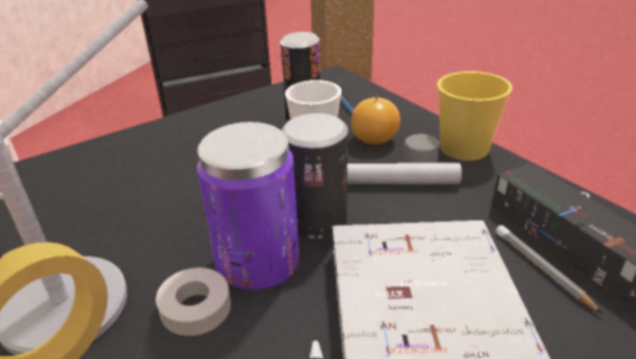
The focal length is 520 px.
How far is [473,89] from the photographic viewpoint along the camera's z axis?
698 mm

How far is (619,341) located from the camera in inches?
17.71

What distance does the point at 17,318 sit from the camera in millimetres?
452

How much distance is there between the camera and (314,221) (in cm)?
54.1

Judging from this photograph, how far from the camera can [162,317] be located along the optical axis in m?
0.46

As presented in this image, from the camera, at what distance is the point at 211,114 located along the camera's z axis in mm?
820

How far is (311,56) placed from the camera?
69.4cm

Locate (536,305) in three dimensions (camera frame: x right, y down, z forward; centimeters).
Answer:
(19.2, 11.2, 48.2)

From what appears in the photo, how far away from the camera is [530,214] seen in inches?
21.80

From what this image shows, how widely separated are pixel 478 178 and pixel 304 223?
236 mm

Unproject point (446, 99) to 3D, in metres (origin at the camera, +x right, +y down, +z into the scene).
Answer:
(0.152, -0.097, 0.645)

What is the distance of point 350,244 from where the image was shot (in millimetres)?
502

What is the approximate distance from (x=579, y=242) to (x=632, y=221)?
0.11 metres

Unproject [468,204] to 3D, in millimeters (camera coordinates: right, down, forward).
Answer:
(168, 28, 607)

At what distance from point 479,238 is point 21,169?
0.61 m
